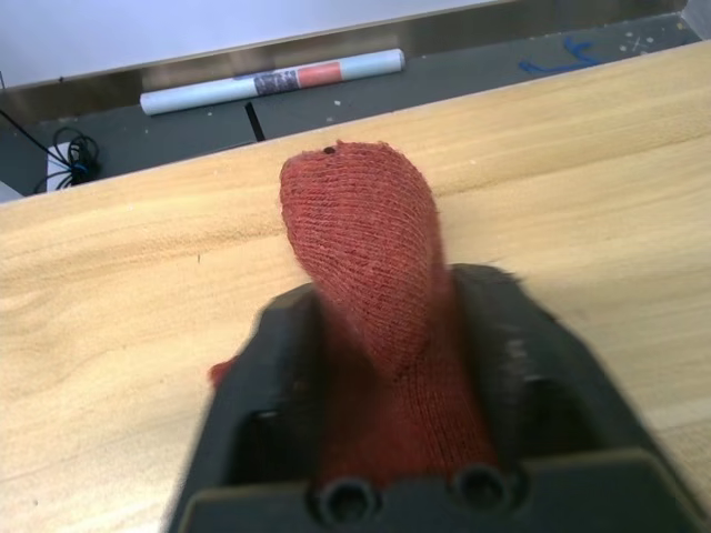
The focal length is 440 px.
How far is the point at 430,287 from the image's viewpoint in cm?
9.0

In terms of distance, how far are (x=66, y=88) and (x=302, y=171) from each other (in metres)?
1.02

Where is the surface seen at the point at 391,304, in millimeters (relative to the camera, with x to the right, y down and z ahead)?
(6, 7, 84)

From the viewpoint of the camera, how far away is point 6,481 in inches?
3.92

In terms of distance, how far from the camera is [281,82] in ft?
2.93

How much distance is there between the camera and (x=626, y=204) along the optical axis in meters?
0.12

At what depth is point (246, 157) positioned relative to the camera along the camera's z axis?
13.9 cm

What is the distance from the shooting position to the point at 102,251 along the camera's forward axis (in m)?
0.13

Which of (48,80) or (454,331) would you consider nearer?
(454,331)

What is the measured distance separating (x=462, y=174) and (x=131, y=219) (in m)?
0.10

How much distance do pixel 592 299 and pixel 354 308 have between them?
0.207ft

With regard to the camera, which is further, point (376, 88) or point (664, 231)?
point (376, 88)

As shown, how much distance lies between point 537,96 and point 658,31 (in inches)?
42.42

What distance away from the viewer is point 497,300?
0.259 feet

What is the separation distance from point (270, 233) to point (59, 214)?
6.8 cm

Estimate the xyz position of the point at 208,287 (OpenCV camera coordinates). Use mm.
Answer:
(-41, 5, 120)

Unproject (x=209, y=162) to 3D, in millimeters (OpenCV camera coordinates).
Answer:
(-48, -34, 140)

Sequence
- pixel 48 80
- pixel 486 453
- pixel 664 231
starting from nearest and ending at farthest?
pixel 486 453 < pixel 664 231 < pixel 48 80

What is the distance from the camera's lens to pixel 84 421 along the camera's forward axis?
0.11 m

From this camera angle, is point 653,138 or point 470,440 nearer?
point 470,440

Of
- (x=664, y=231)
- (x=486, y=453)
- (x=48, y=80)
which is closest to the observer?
(x=486, y=453)

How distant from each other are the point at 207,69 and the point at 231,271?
889 millimetres

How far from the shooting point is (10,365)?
0.11 m
